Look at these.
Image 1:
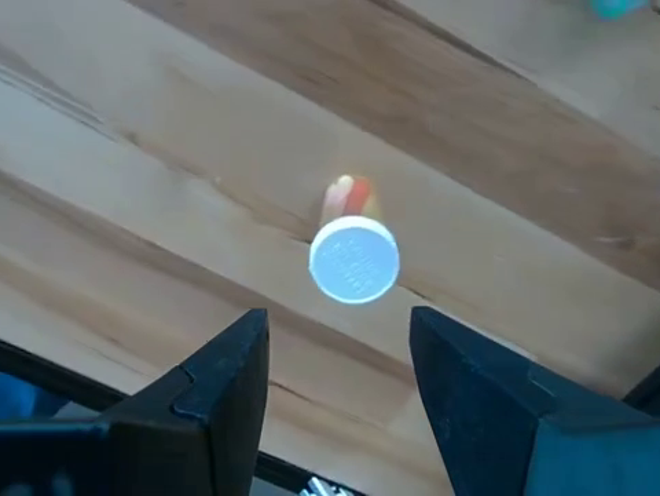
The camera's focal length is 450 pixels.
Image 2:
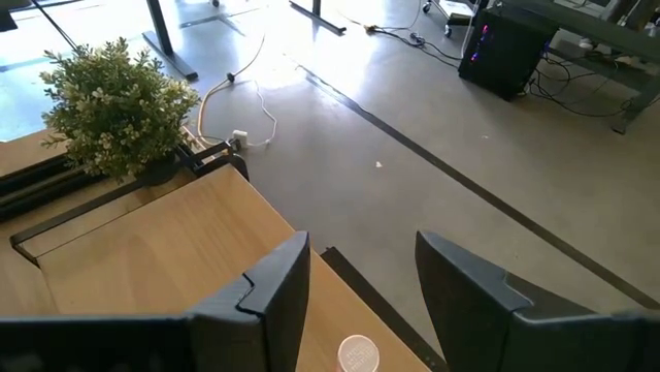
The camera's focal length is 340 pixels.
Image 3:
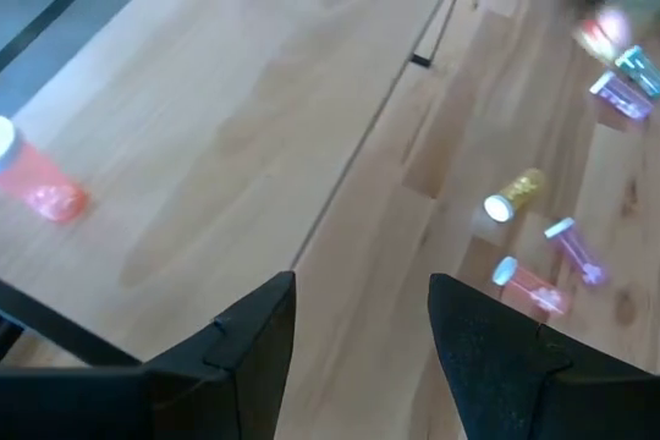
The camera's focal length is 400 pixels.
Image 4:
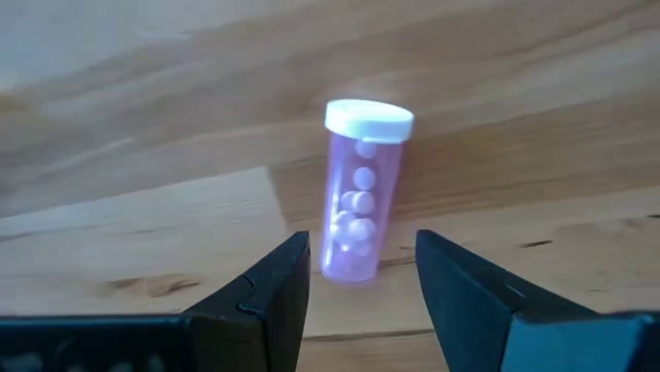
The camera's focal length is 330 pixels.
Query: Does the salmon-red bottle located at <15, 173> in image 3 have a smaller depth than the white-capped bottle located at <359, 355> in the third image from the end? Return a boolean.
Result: true
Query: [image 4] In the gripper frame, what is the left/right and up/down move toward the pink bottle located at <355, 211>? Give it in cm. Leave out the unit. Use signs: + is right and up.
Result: -0.4, +0.5
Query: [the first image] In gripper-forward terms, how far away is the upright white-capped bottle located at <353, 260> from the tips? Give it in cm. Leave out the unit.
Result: 2.0
